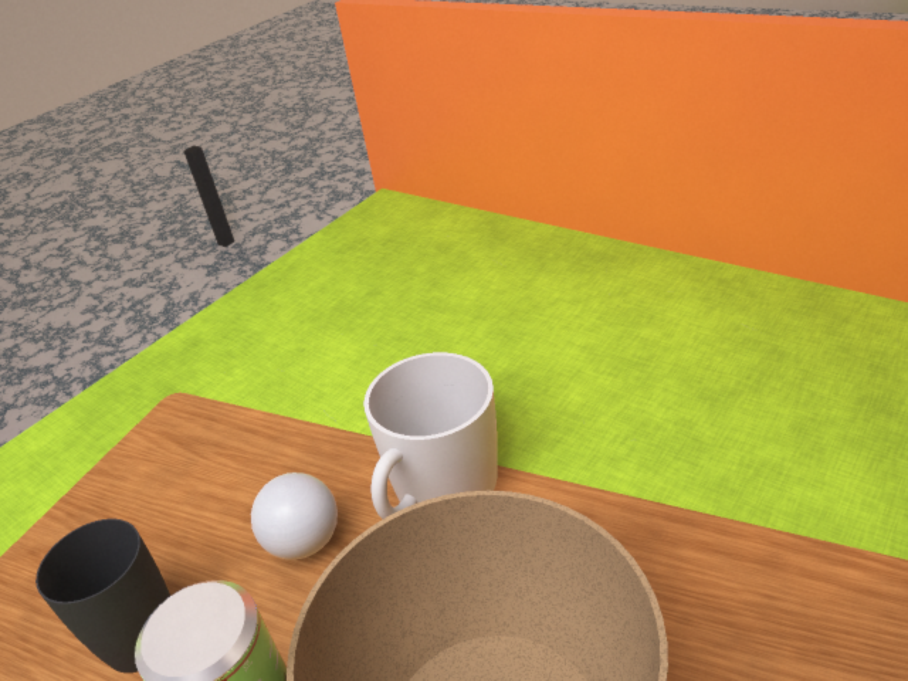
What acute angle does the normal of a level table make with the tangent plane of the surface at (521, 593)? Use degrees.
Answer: ~20°
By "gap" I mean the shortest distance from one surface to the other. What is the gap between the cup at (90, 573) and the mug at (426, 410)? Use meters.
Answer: ~0.134 m
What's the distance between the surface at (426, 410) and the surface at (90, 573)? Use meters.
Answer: ~0.243 m
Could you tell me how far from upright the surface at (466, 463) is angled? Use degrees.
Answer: ~3°
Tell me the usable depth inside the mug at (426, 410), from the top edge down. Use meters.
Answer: ~0.080 m
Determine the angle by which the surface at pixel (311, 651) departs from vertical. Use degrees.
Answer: ~3°
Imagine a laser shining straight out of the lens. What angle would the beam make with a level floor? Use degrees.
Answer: ~37°
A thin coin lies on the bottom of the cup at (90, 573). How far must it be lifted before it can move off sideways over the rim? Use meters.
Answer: ~0.078 m
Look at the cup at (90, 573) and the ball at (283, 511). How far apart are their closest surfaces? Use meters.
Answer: ~0.060 m
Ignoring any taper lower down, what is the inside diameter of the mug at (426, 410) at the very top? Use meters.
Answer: ~0.081 m
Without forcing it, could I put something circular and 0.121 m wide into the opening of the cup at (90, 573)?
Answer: Nope
